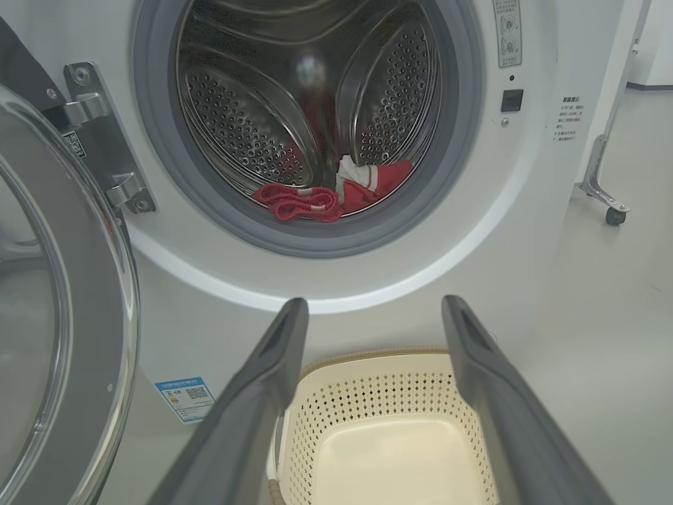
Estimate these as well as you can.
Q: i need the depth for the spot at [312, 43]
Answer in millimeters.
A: 567 mm.
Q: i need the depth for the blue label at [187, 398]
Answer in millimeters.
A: 481 mm.
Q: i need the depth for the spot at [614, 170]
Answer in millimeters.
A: 1184 mm.
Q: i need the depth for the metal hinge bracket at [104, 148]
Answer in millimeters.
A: 298 mm.
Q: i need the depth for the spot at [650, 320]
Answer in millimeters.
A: 610 mm.
